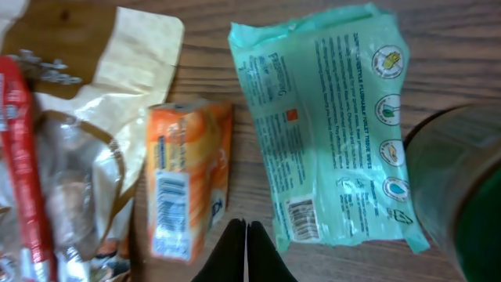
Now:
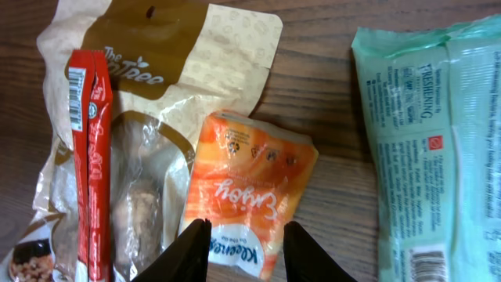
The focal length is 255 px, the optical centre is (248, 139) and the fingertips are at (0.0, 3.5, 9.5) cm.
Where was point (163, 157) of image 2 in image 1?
[88, 149]
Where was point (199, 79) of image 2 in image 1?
[112, 78]
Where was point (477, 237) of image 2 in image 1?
[332, 185]
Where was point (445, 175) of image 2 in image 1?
[303, 139]
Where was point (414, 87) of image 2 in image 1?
[269, 71]
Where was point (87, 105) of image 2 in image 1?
[5, 107]
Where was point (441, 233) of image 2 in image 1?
[308, 185]
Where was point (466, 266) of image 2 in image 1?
[327, 207]
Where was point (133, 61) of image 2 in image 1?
[50, 63]
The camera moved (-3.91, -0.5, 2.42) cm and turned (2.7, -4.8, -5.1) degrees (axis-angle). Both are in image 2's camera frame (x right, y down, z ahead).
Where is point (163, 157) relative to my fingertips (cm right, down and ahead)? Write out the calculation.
Match in image 1: (88, 149)
Lens distortion: small
Without the rotation = (88, 149) rotated by (-2.7, 4.8, 5.1) degrees = (115, 148)
Parallax in x = 115 - 163 = -48 px
Pixels from centre = 115 - 248 = -133 px
Depth = (focal length * move right - pixels from centre * move ahead) / parallax = (255 * (-3.91) - (-133) * 2.42) / (-48) = (-997.05 - (-321.86)) / (-48) = -675.19 / (-48) = 14.1 cm
Right of the camera = (x - centre x) * depth / focal length = (163 - 248) * 14.1 / 255 = -4.7 cm
Down from the camera = (y - centre y) * depth / focal length = (157 - 139) * 14.1 / 255 = 1.0 cm
From the fingertips = (right, down, depth) - fingertips = (-4.7, 1.0, 14.1) - (0.0, 3.5, 9.5) = (-4.7, -2.5, 4.6) cm
Would closing now pinch that exact spot? no
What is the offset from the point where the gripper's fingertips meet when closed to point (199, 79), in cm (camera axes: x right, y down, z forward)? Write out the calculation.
Match in image 1: (112, 78)
Lens distortion: small
Without the rotation = (112, 78) rotated by (-2.7, 4.8, 5.1) degrees = (145, 82)
Parallax in x = 145 - 199 = -54 px
Pixels from centre = 145 - 248 = -103 px
Depth = (focal length * move right - pixels from centre * move ahead) / parallax = (255 * (-3.91) - (-103) * 2.42) / (-54) = (-997.05 - (-249.26)) / (-54) = -747.79 / (-54) = 13.8 cm
Right of the camera = (x - centre x) * depth / focal length = (199 - 248) * 13.8 / 255 = -2.7 cm
Down from the camera = (y - centre y) * depth / focal length = (79 - 139) * 13.8 / 255 = -3.2 cm
From the fingertips = (right, down, depth) - fingertips = (-2.7, -3.2, 13.8) - (0.0, 3.5, 9.5) = (-2.7, -6.7, 4.3) cm
Would closing now pinch that exact spot? no
